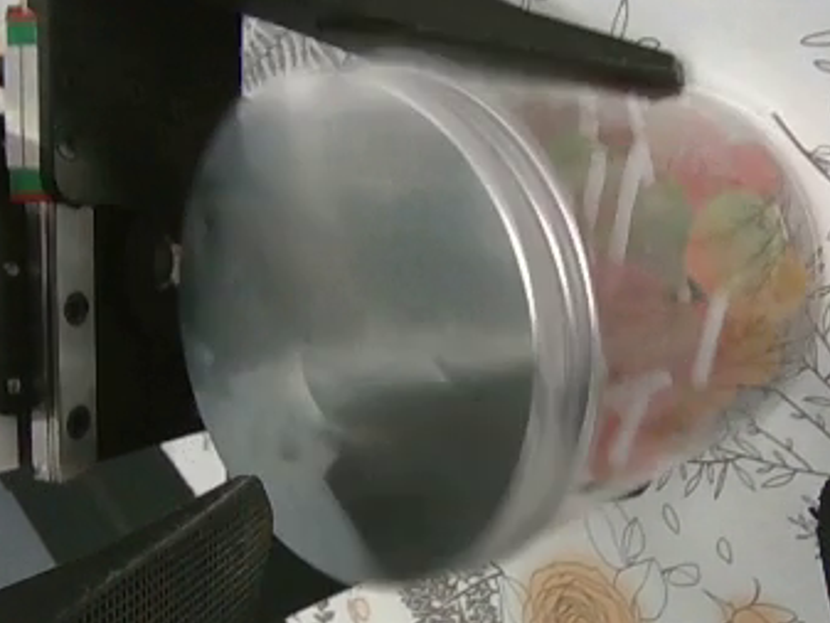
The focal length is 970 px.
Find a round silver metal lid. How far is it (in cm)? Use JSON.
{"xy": [387, 289], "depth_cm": 14.4}
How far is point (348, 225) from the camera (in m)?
0.15
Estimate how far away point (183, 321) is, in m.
0.18
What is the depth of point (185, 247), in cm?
17.7
